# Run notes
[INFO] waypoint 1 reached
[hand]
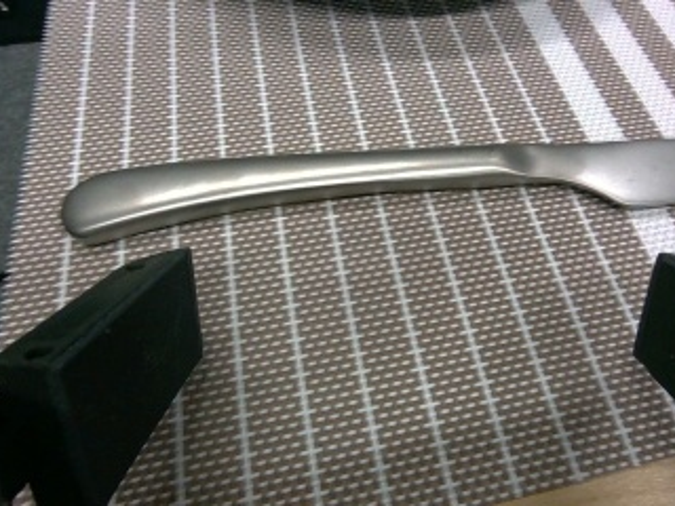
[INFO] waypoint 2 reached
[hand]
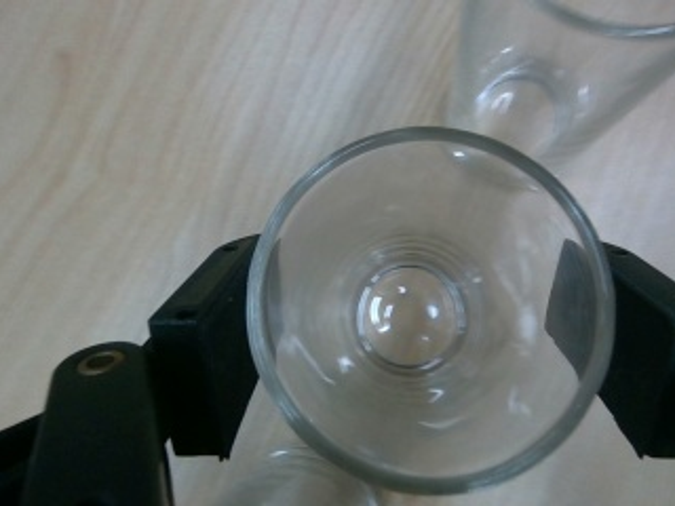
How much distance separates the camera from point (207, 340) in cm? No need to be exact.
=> 7 cm
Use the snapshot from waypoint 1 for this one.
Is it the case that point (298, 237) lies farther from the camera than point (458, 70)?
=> No
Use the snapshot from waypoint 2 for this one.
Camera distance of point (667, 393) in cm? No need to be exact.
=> 7 cm
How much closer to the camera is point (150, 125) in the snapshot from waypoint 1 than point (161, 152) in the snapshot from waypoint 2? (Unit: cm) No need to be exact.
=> 8 cm
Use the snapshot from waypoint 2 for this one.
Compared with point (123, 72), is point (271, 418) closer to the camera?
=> Yes
